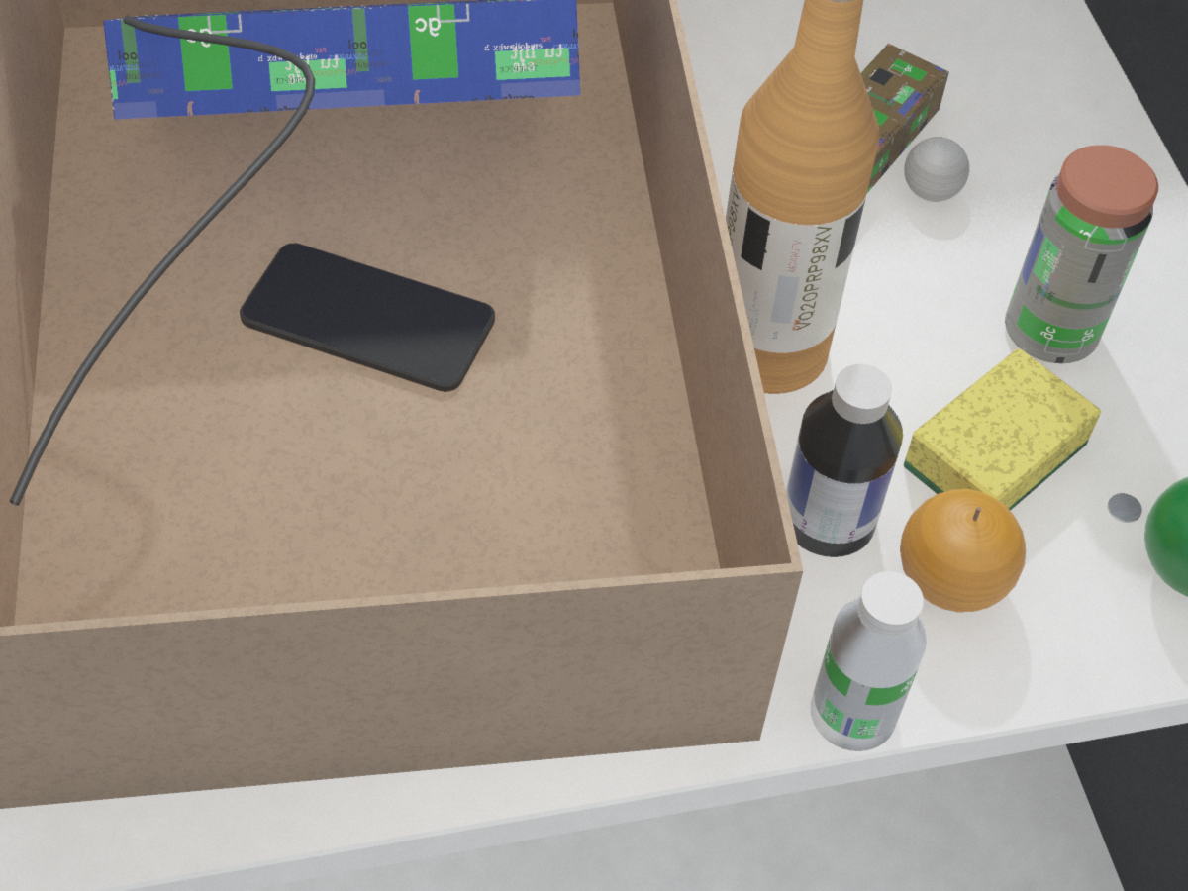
Relative to the camera, the coin at (1125,508) sits at a depth of 103.9 centimetres.
The distance of the box at (346,57) from the coin at (1125,508) is about 52.9 centimetres.
The distance between the lens and the ball at (937,168) is 115.1 centimetres.
Of point (1051,591) and point (495,613), the lower depth value goes to point (495,613).
Seen from the camera, the box at (346,57) lies at a depth of 103.7 centimetres.
In the depth comparison of point (282,263) and point (95,347), the closer one is point (95,347).
Point (477,341) appears at a camera distance of 108.2 centimetres.
A straight line from point (1101,302) to the ball at (937,168) would be 15.8 centimetres long.
